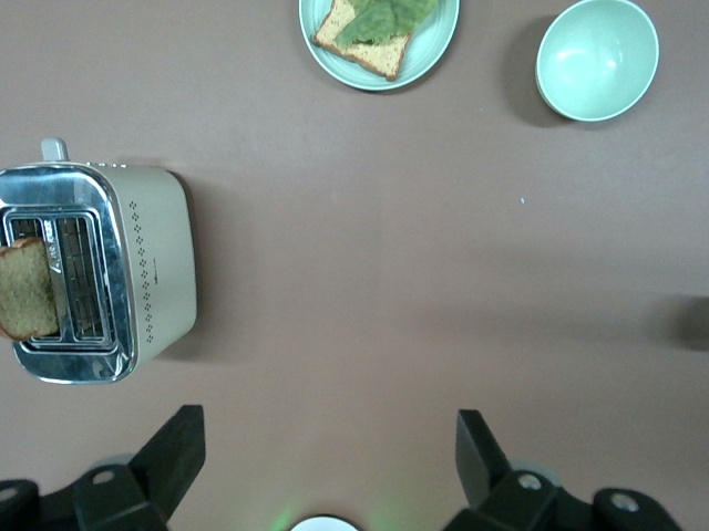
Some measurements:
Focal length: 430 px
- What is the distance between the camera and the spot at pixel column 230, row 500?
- 71.3 cm
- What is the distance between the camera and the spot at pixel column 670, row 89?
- 53.8 cm
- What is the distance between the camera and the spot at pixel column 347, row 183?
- 59.6 cm
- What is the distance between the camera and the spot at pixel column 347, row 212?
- 60.4 cm
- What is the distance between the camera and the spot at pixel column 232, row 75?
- 58.0 cm
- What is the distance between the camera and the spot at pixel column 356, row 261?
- 61.7 cm
